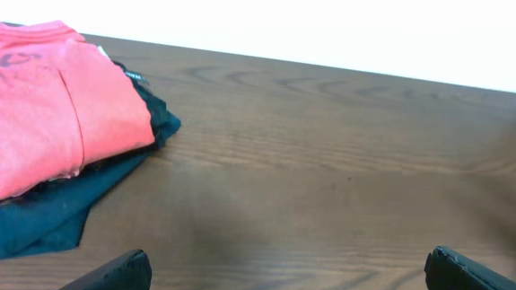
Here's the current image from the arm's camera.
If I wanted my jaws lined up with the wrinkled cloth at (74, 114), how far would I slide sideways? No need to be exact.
8 inches left.
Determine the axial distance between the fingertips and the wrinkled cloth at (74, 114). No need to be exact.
8 inches.
